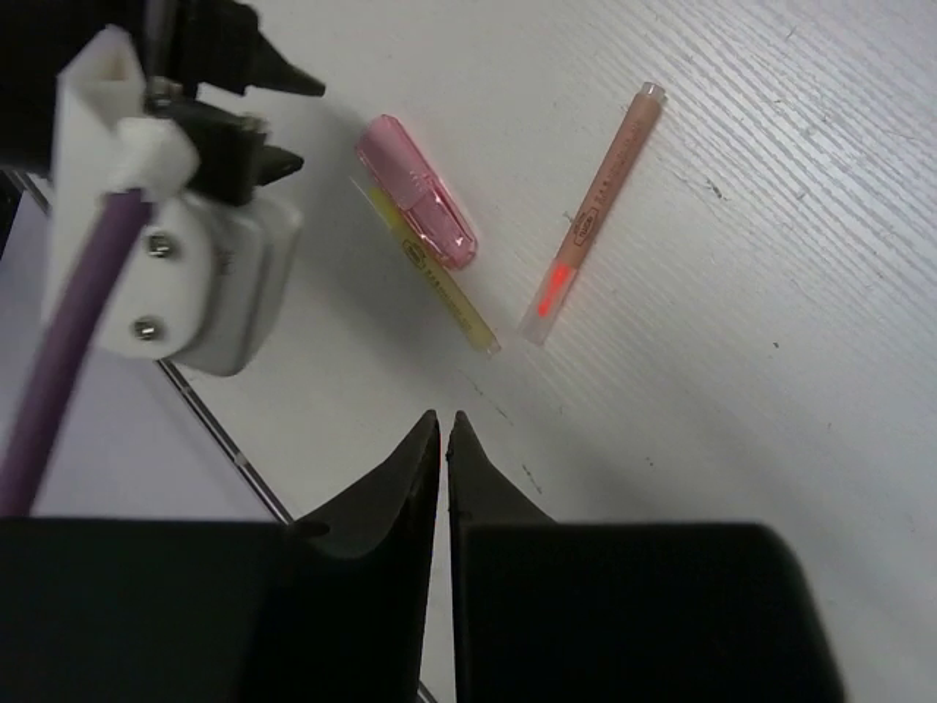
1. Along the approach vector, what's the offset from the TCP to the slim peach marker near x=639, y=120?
That'd be 14.3 cm.
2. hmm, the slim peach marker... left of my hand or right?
Going by the photo, right.
